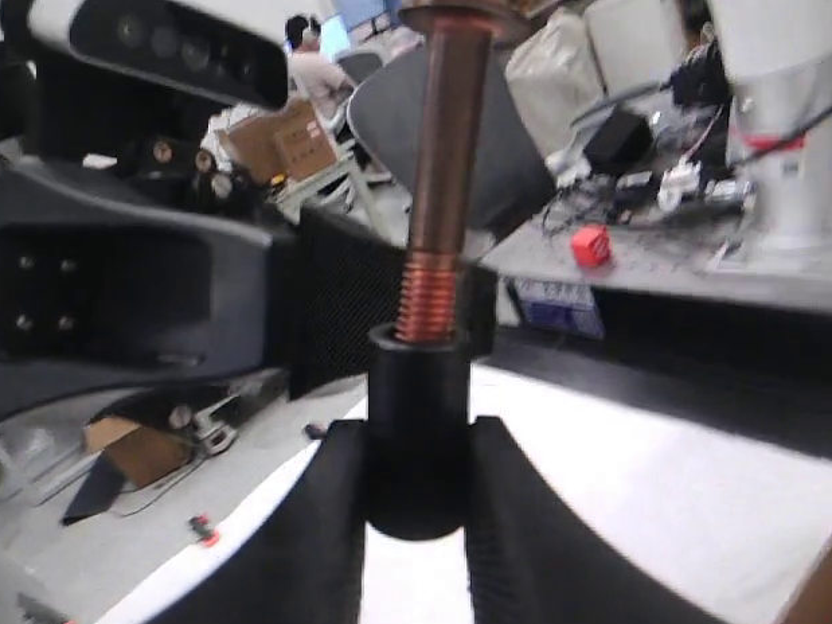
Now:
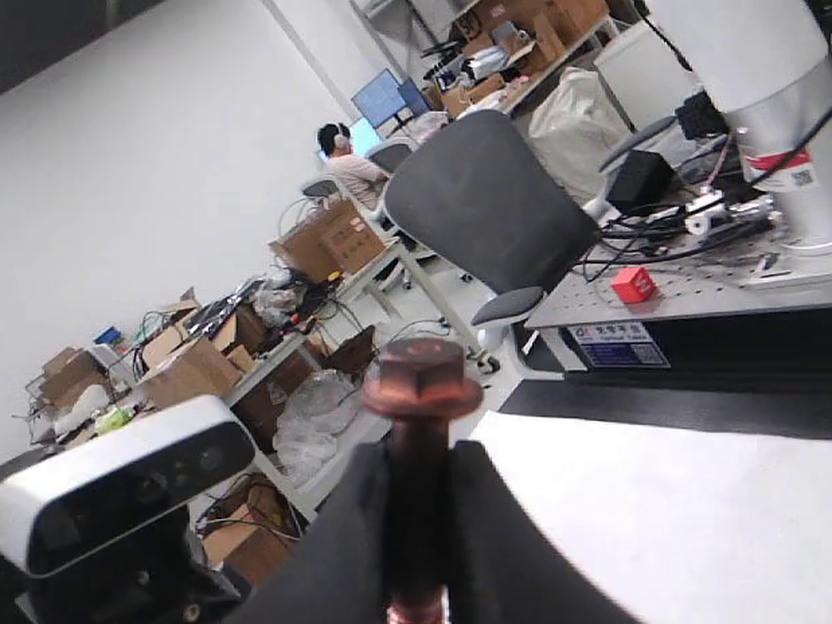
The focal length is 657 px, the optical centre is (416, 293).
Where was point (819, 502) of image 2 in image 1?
[733, 498]
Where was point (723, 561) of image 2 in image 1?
[627, 540]
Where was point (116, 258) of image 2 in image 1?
hidden
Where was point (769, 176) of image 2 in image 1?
[757, 159]
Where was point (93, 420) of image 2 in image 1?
out of view
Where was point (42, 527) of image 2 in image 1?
moved
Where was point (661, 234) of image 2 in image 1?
[629, 199]
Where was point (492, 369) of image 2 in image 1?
hidden
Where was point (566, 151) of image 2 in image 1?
[538, 99]
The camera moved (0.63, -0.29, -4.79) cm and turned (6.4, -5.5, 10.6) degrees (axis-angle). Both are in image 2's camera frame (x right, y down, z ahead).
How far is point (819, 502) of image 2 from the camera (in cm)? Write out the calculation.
Match in image 1: (733, 498)
Lens distortion: small
Without the rotation = (733, 498) rotated by (-6.4, 5.5, -10.6) degrees = (872, 521)
Shift in x = 872 - 819 = 53 px
Pixels from centre = 872 - 416 = 456 px
Depth = (focal length × move right - pixels from centre × move ahead) / shift = (657 × 0.63 - 456 × (-4.79)) / 53 = (413.91 - (-2184.24)) / 53 = 2598.15 / 53 = 49.0 cm
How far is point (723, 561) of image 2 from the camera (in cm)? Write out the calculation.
Match in image 1: (627, 540)
Lens distortion: small
Without the rotation = (627, 540) rotated by (-6.4, 5.5, -10.6) degrees = (765, 586)
Shift in x = 765 - 723 = 42 px
Pixels from centre = 765 - 416 = 349 px
Depth = (focal length × move right - pixels from centre × move ahead) / shift = (657 × 0.63 - 349 × (-4.79)) / 42 = (413.91 - (-1671.71)) / 42 = 2085.62 / 42 = 49.7 cm
